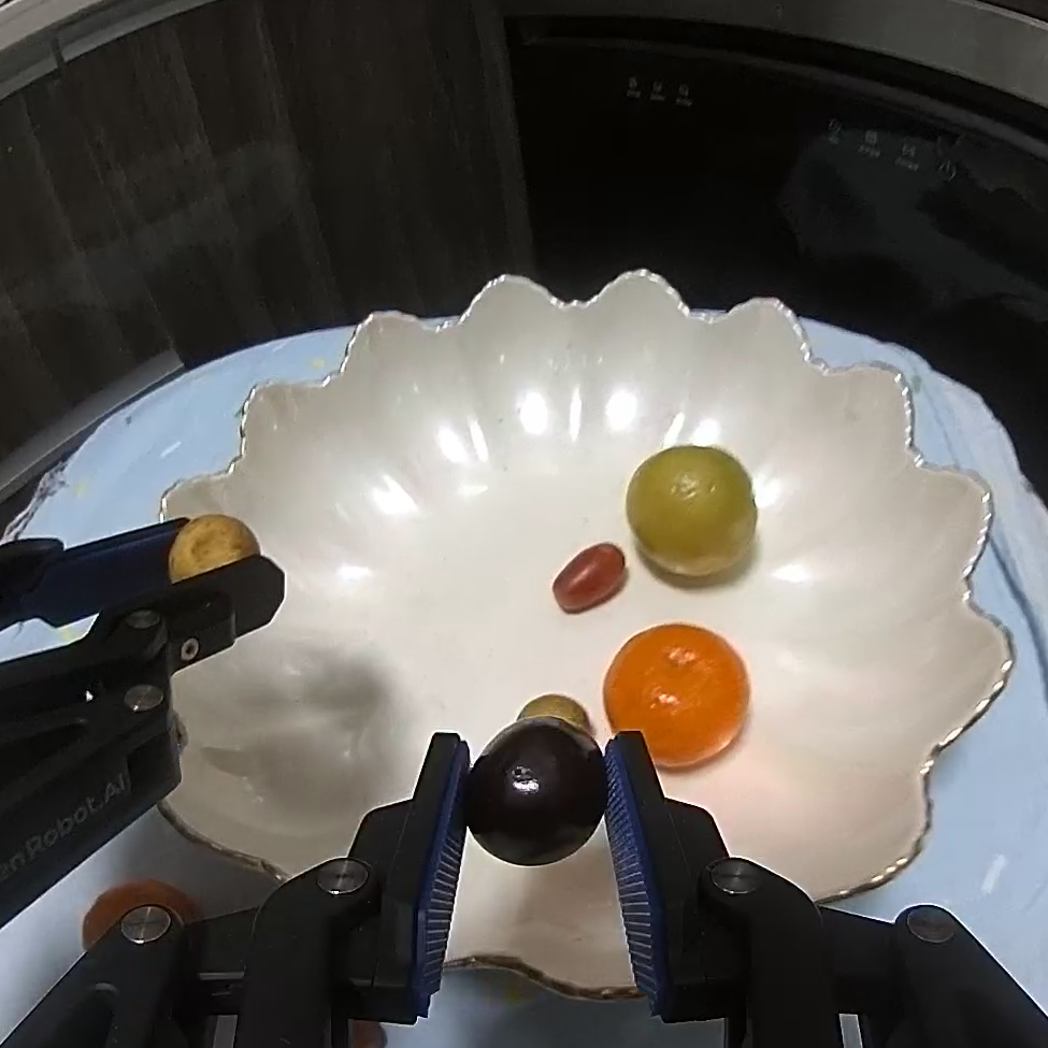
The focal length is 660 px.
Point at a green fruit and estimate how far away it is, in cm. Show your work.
Location: (689, 494)
Opposite edges: (691, 445), (691, 576)
Apparent size = 576 - 445 = 131 px
Real size ≈ 4.6 cm
Distance = focal length · real size / apparent size = 660 · 4.6 / 131 = 23.2 cm
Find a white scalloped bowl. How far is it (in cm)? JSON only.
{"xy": [420, 494], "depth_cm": 28.9}
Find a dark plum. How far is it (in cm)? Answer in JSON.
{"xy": [534, 795], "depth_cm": 10.7}
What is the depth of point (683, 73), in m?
0.387
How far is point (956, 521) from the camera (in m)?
0.181
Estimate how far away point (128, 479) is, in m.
0.341
